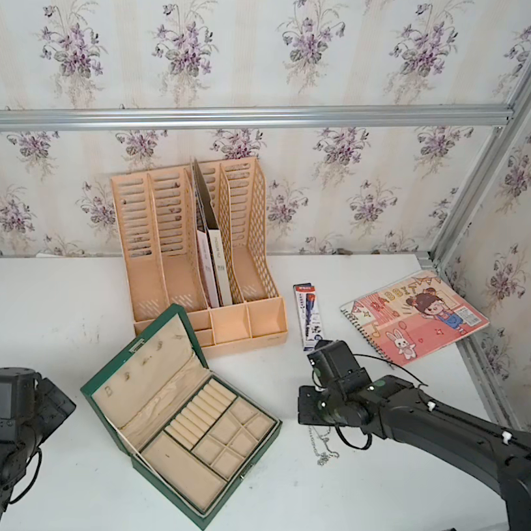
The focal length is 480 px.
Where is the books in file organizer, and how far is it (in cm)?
(214, 255), 90.2 cm
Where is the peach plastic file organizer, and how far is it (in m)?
(157, 216), 1.131 m
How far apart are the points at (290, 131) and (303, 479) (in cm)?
71.0
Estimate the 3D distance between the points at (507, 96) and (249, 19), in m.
0.547
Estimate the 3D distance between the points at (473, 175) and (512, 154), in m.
0.088
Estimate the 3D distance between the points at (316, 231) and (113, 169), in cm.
53.0
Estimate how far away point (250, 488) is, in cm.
85.9
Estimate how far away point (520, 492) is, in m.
0.438
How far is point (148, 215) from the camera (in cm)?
111.0
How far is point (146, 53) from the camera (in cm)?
90.5
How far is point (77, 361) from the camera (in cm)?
103.0
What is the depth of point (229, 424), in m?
0.892
